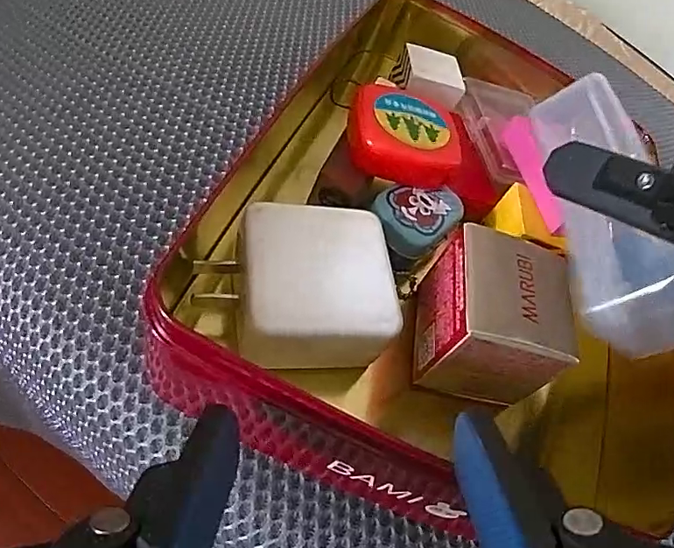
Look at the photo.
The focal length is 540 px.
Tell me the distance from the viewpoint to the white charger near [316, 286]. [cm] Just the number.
16.8

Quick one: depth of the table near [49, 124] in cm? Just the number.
22.2

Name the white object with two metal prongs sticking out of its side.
a plug-in charger

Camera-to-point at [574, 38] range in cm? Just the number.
45.9

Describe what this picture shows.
A red tin with a gold interior sits on a grey textured surface, holding a white charger, a MARUBI box and several small colourful containers, with dark gripper parts at the edges.

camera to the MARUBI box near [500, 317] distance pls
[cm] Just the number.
17.0

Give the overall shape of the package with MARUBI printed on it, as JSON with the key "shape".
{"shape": "box"}

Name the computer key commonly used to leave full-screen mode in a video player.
the Escape key

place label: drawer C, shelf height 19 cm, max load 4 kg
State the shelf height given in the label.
19 cm

